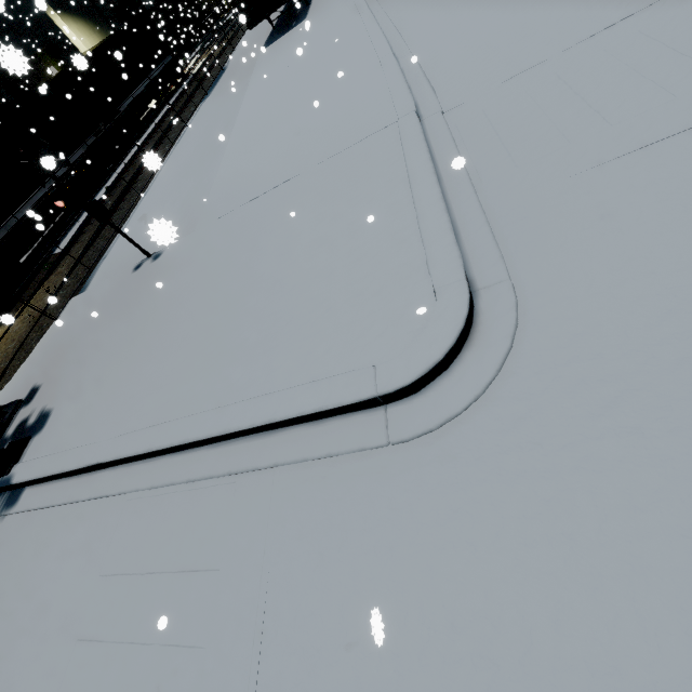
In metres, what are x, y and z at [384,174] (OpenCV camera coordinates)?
(0.60, -2.68, 5.40)

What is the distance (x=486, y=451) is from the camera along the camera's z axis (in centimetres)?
282

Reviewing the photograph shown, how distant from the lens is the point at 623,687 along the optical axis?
1874 millimetres

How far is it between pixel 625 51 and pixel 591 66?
0.39 meters

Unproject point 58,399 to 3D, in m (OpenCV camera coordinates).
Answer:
(-5.45, 1.02, 6.57)

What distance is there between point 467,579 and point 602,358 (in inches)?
78.5

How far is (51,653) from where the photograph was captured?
3.79 meters

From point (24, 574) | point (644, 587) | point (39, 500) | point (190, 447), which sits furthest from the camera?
point (39, 500)

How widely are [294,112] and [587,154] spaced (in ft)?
25.7

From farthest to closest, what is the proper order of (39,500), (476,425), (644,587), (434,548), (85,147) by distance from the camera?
(85,147), (39,500), (476,425), (434,548), (644,587)

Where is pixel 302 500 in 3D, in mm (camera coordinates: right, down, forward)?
(-426, 1498, 3363)

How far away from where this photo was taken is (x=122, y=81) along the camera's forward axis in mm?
21062

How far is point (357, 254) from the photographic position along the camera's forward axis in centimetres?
462

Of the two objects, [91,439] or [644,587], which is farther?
[91,439]

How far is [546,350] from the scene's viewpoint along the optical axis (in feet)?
9.93

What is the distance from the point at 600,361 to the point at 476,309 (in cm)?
114

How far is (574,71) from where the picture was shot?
197 inches

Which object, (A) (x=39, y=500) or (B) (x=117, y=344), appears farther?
(B) (x=117, y=344)

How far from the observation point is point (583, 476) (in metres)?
2.44

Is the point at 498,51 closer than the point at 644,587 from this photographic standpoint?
No

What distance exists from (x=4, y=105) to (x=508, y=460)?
121 ft

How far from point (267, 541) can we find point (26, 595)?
383 cm

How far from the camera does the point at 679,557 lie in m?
2.03
